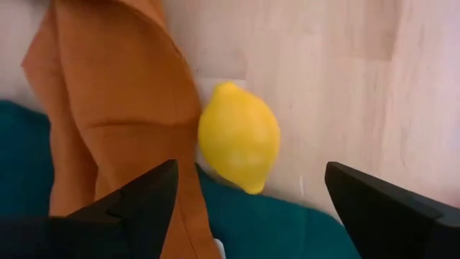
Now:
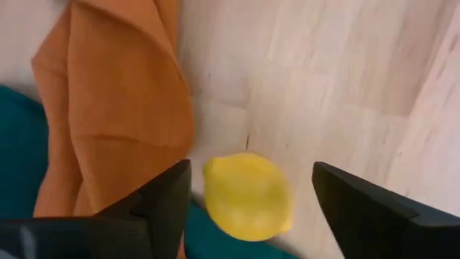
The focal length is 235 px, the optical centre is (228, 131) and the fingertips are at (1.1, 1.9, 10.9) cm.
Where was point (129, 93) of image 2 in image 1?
[129, 76]
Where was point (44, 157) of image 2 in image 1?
[50, 164]
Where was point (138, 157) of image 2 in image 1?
[149, 138]
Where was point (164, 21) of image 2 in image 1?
[154, 1]
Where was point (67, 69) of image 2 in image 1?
[62, 63]
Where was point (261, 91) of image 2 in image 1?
[256, 59]
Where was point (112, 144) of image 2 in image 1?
[121, 128]
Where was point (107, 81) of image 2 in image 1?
[105, 69]
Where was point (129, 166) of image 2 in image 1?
[141, 148]
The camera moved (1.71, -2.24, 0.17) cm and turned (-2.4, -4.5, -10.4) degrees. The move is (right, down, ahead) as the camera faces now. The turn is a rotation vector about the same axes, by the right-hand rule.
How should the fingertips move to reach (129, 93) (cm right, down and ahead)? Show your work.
Same point in image 1: (129, 76)
Lens distortion: small
Without the rotation = (129, 76) rotated by (2.4, 4.5, 10.4) degrees = (161, 52)
Shift in y = 52 - 93 = -41 px
Pixels from centre = 52 - 131 = -79 px
Depth = (focal length × move down - pixels from centre × move ahead) / shift = (235 × (-2.24) - (-79) × 0.17) / (-41) = (-526.4 - (-13.43)) / (-41) = -512.97 / (-41) = 12.5 cm
Right of the camera = (x - centre x) × depth / focal length = (129 - 228) × 12.5 / 235 = -5.3 cm
Down from the camera = (y - centre y) × depth / focal length = (93 - 131) × 12.5 / 235 = -2.0 cm
From the fingertips = (right, down, depth) - fingertips = (-5.3, -2.0, 12.5) - (1.1, 1.9, 10.9) = (-6.4, -3.9, 1.6) cm
Between the fingers? no
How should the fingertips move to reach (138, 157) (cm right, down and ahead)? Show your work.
Same point in image 1: (149, 138)
Lens distortion: small
Without the rotation = (149, 138) rotated by (2.4, 4.5, 10.4) degrees = (170, 116)
Shift in y = 116 - 157 = -41 px
Pixels from centre = 116 - 131 = -15 px
Depth = (focal length × move down - pixels from centre × move ahead) / shift = (235 × (-2.24) - (-15) × 0.17) / (-41) = (-526.4 - (-2.55)) / (-41) = -523.85 / (-41) = 12.8 cm
Right of the camera = (x - centre x) × depth / focal length = (138 - 228) × 12.8 / 235 = -4.9 cm
Down from the camera = (y - centre y) × depth / focal length = (157 - 131) × 12.8 / 235 = 1.4 cm
From the fingertips = (right, down, depth) - fingertips = (-4.9, 1.4, 12.8) - (1.1, 1.9, 10.9) = (-6.0, -0.5, 1.9) cm
Between the fingers? no
